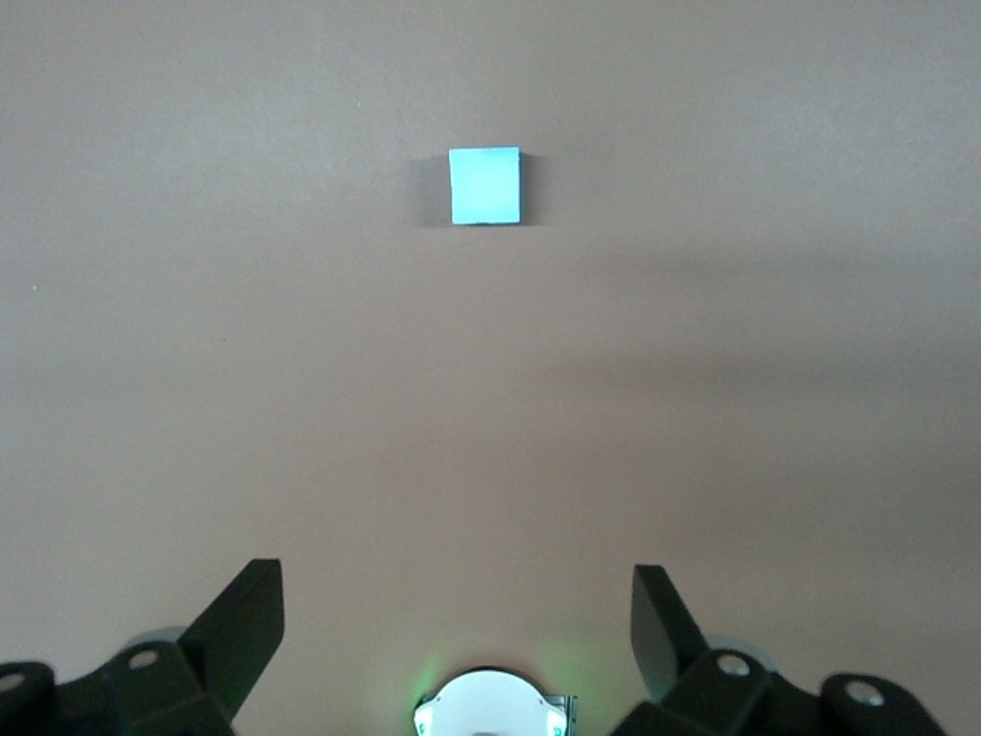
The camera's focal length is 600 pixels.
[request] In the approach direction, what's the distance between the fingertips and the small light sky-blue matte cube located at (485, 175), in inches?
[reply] about 14.0 in
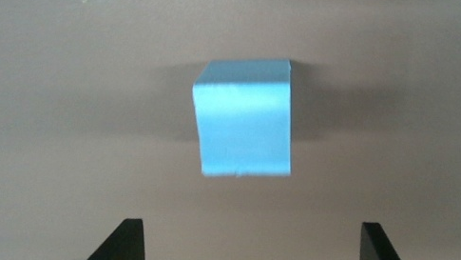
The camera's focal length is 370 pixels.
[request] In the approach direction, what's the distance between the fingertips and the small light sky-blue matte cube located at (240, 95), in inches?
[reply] about 2.5 in
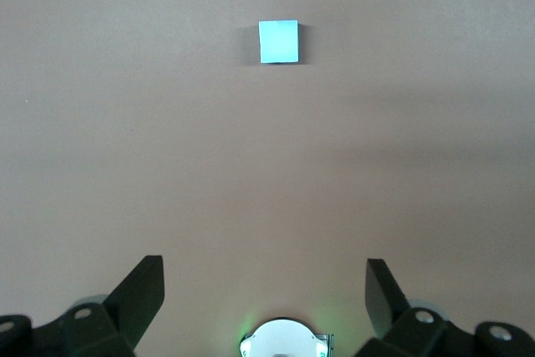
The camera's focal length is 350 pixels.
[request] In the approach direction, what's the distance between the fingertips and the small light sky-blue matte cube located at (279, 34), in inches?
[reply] about 14.8 in
